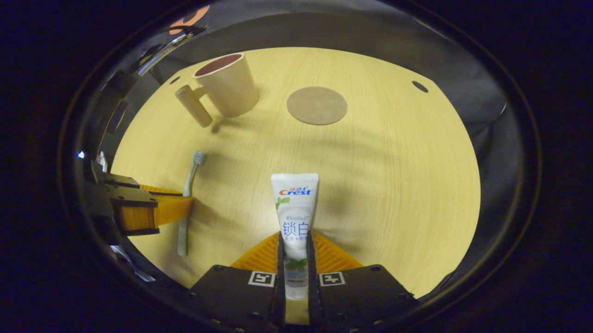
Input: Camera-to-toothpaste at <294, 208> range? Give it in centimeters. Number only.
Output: 14
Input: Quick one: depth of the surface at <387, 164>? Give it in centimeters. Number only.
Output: 18
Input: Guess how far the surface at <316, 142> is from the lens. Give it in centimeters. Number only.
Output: 19
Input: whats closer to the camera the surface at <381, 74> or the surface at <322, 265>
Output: surface at <322, 265>
